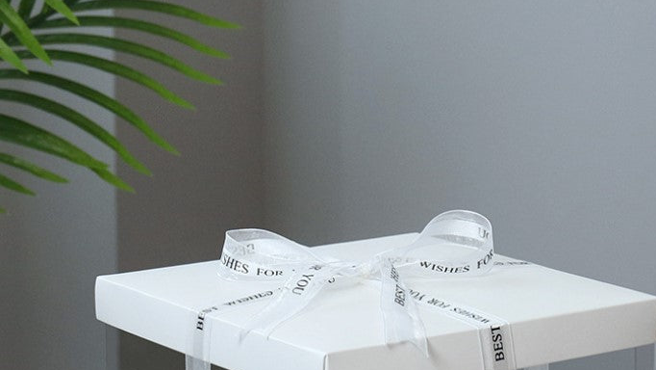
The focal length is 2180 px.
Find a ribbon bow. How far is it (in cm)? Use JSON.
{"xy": [385, 267], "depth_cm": 142.0}
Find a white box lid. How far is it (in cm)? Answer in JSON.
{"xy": [357, 322], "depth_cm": 133.7}
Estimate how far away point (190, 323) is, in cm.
137.8
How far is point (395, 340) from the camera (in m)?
1.304
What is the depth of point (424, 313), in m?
1.359
